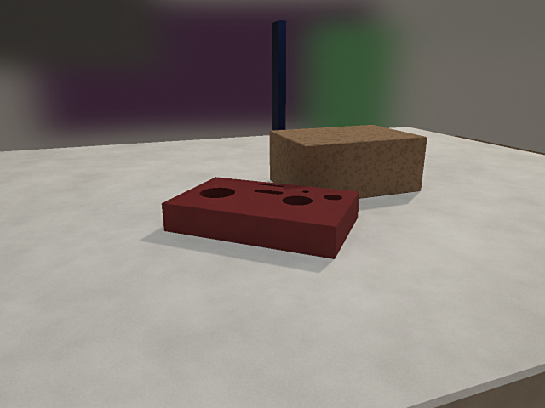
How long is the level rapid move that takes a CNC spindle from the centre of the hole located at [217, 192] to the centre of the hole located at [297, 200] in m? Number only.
0.069

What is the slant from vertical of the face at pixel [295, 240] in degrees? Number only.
0

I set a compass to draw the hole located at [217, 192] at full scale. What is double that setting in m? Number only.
0.030

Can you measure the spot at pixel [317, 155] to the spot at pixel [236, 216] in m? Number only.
0.112

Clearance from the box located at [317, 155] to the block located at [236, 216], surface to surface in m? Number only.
0.013

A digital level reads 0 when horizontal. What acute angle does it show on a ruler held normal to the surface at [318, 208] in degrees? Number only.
90

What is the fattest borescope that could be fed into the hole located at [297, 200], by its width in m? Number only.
0.024

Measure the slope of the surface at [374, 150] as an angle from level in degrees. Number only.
90

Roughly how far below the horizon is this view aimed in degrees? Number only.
19

